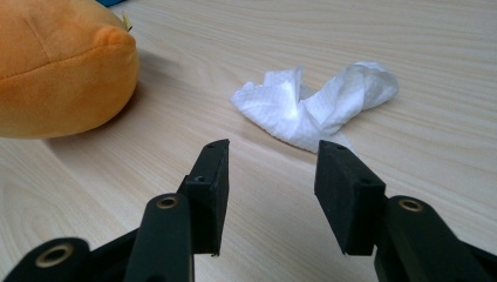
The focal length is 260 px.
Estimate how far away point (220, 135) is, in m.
0.192
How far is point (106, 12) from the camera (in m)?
0.192
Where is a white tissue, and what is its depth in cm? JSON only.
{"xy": [303, 116], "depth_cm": 16.3}
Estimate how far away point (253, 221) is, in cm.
15.1
